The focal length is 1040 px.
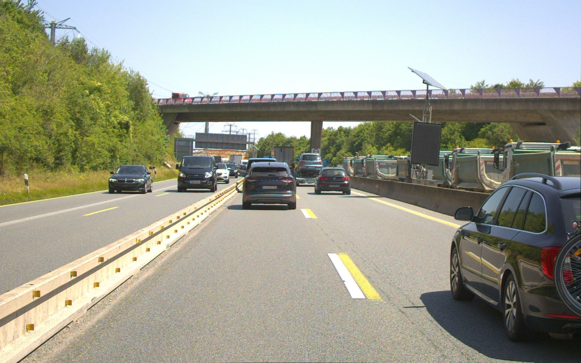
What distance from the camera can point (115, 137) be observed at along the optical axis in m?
76.5

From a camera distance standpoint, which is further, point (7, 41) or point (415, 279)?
point (7, 41)

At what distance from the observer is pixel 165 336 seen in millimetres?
9068

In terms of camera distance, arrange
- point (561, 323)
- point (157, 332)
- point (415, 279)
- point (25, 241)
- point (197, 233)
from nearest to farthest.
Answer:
point (561, 323) < point (157, 332) < point (415, 279) < point (25, 241) < point (197, 233)

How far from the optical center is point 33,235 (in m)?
20.9

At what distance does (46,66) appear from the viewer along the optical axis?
2586 inches

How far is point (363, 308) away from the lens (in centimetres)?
1120

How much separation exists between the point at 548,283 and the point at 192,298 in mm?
5273

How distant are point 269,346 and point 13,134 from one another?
40.6 metres

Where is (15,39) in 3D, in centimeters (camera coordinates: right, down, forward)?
(-1688, -852, 6407)

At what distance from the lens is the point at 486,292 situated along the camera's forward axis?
34.0 feet

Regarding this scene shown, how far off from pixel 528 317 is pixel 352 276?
19.2ft

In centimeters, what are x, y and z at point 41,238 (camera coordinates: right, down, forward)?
(-480, 116, 2010)

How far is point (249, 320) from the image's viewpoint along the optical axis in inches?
395

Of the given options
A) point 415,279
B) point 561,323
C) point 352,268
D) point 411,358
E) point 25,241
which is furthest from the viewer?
point 25,241

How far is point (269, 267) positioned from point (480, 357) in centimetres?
719

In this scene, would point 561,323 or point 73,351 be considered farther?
point 73,351

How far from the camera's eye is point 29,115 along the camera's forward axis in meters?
55.0

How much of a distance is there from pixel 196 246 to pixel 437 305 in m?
8.23

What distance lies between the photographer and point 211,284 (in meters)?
12.9

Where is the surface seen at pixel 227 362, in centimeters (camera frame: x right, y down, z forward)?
(-47, 141, 797)

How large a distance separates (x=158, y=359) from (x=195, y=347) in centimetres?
58

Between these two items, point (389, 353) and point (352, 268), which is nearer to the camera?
point (389, 353)
